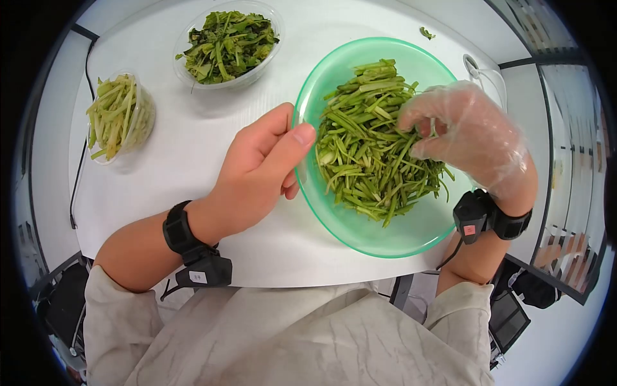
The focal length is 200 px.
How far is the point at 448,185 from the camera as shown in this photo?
0.733ft

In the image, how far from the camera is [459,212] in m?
0.15

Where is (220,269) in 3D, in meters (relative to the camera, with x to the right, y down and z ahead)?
(-0.096, 0.066, 0.171)

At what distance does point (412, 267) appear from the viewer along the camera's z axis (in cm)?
29.7

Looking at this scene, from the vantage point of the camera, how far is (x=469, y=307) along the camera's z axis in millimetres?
182

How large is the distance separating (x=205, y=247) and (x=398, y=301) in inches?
17.74

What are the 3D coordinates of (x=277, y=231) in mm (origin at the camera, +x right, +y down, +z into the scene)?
(-51, 37, 243)

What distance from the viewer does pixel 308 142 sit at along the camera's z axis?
14.1 centimetres

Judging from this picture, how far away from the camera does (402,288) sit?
0.41 m

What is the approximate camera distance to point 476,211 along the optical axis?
14.3 centimetres

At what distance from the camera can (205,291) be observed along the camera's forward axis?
0.25m

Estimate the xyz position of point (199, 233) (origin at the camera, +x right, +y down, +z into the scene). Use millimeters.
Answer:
(-114, 29, 163)

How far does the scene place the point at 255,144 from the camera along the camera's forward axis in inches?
5.72
